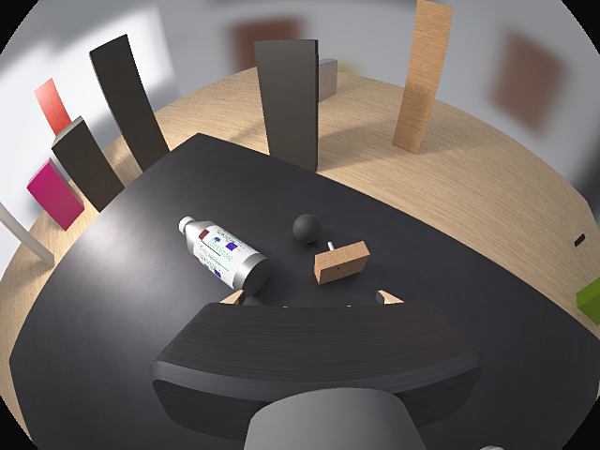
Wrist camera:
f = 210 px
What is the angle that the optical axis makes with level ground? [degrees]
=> 53
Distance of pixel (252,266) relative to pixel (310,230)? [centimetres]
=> 9.8
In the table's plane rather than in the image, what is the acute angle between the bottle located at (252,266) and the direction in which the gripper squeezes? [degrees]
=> 33
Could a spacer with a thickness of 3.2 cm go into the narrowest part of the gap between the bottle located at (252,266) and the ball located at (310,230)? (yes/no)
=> Yes.
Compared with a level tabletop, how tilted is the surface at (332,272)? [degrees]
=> 90
